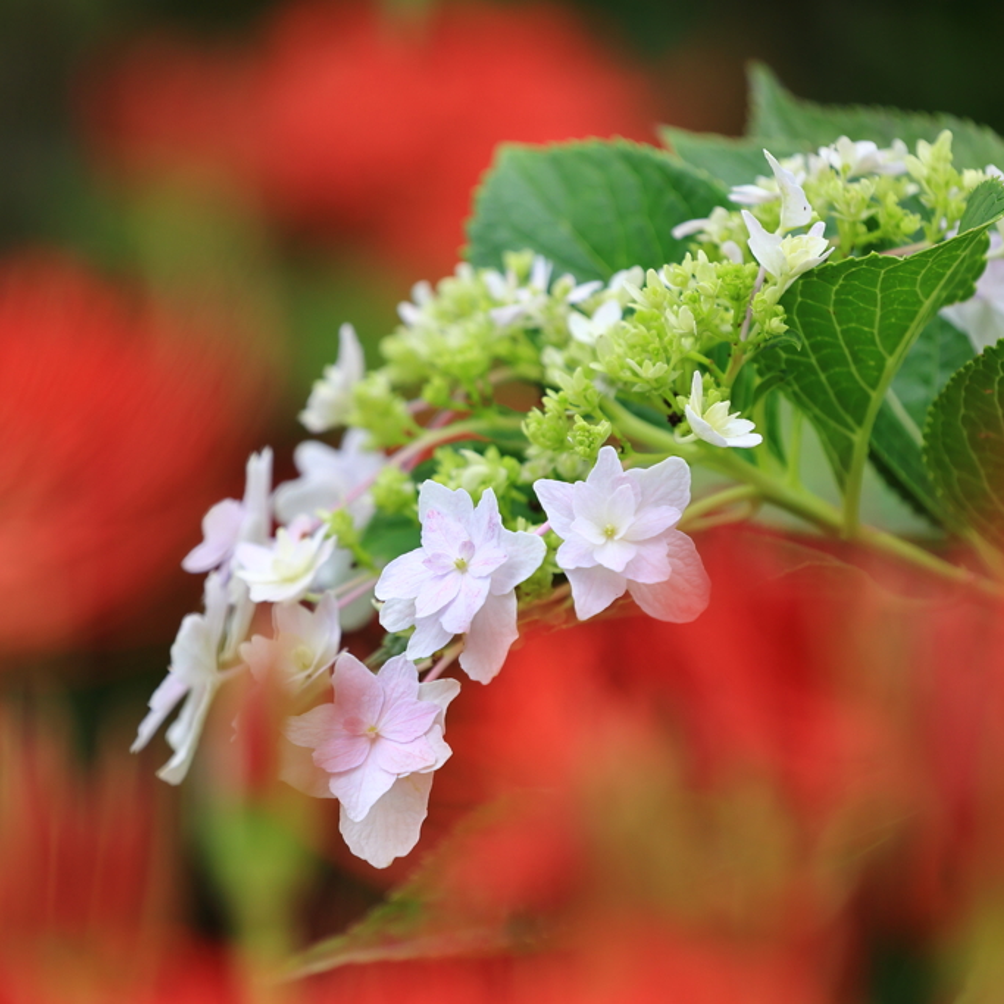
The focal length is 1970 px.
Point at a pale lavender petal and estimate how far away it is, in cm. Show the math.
Location: (390, 822)
Opposite edges: (356, 856), (432, 775)
Apparent size = sqrt((432 - 356)^2 + (856 - 775)^2) = 111 px
Actual size ≈ 1.7 cm
Distance = focal length * actual size / apparent size = 1970 * 1.7 / 111 = 30.2 cm
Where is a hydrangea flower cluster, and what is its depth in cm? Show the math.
Location: (537, 472)
Opposite edges: (137, 743), (995, 171)
Apparent size = sqrt((995 - 137)^2 + (743 - 171)^2) = 1031 px
Actual size ≈ 16.8 cm
Distance = focal length * actual size / apparent size = 1970 * 16.8 / 1031 = 32.1 cm
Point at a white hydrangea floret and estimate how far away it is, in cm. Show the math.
Location: (194, 673)
Opposite edges: (158, 775), (231, 578)
Apparent size = sqrt((231 - 158)^2 + (775 - 578)^2) = 210 px
Actual size ≈ 3.6 cm
Distance = focal length * actual size / apparent size = 1970 * 3.6 / 210 = 33.8 cm
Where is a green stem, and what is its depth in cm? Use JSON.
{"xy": [794, 500], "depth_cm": 33.9}
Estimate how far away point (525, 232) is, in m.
0.391
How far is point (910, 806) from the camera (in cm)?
37.8
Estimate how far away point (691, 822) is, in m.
0.398
